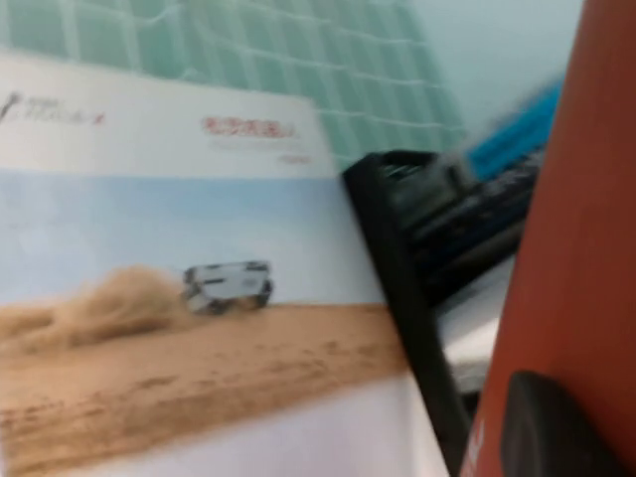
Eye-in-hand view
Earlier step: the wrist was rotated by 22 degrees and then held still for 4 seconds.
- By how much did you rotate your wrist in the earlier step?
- 22 degrees
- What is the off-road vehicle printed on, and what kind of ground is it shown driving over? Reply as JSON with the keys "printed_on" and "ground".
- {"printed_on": "the white sheet or cover with a desert picture", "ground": "sand"}
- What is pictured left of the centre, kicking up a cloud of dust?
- It is a white and black vehicle driving across sand.
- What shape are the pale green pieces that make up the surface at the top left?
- They look like rectangular tiles laid out in a grid.
- Distance from the black book holder located at (398,278) to pixel (430,428) in centimetres? Tell me briefly.
- The distance is about 8.8 cm.
